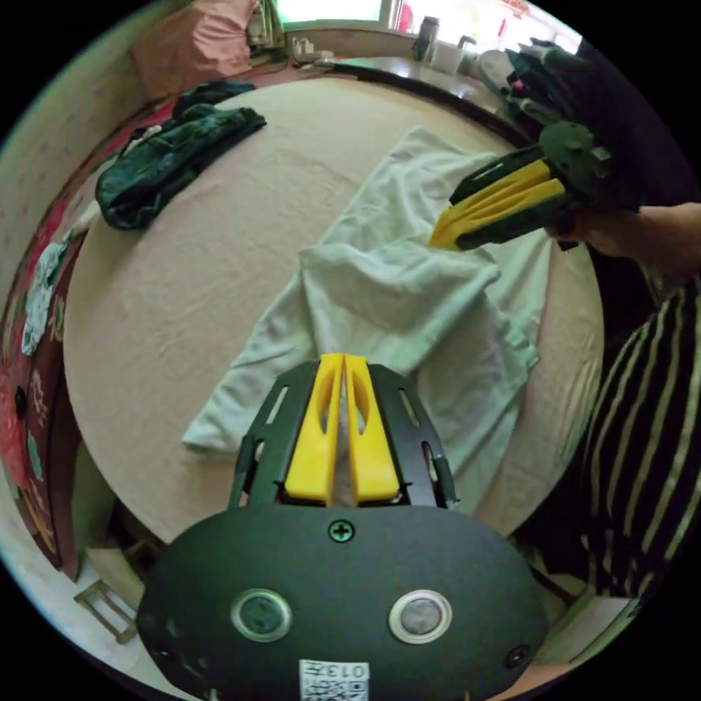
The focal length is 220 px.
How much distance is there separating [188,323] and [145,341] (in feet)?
0.196

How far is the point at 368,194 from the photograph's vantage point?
7.90 inches

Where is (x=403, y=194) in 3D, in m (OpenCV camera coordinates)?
(0.057, -0.167, 0.202)

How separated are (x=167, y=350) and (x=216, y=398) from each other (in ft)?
0.270

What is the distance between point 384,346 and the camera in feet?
0.566

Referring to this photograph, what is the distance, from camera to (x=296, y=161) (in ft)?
0.697

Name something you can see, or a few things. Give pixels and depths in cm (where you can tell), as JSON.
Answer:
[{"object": "dark green garment", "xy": [173, 158]}, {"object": "white t-shirt", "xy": [434, 322], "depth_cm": 17.1}, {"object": "red patterned quilt", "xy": [32, 386]}, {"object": "pink bed", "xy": [190, 289], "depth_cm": 17.7}, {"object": "pink pillow", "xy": [200, 41]}]

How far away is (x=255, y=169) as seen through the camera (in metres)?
0.207

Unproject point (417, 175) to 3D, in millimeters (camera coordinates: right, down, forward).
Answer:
(80, -208, 211)

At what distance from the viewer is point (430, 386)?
0.558 feet

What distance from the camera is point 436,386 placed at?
0.171 meters

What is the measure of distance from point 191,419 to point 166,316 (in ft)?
0.340

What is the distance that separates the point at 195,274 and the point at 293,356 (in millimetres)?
134

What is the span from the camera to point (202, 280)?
0.587 ft

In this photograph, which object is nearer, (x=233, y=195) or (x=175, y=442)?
(x=175, y=442)

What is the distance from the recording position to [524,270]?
203 millimetres
